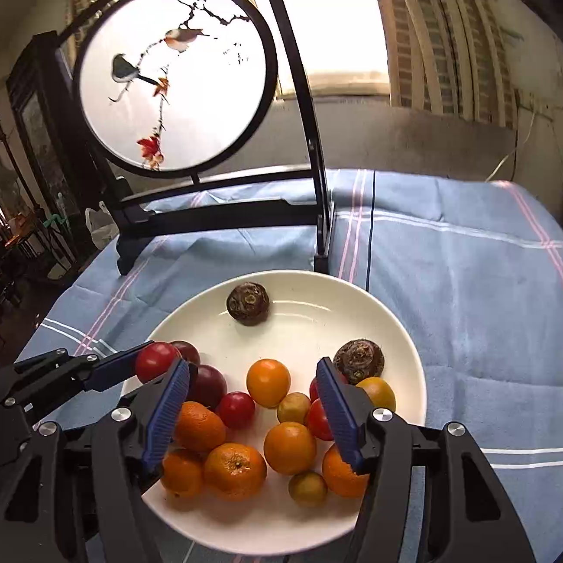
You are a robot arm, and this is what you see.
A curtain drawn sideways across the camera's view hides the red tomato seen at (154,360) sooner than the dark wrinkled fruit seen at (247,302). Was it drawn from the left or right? Left.
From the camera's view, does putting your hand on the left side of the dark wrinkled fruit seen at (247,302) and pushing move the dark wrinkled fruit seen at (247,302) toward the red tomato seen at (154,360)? No.
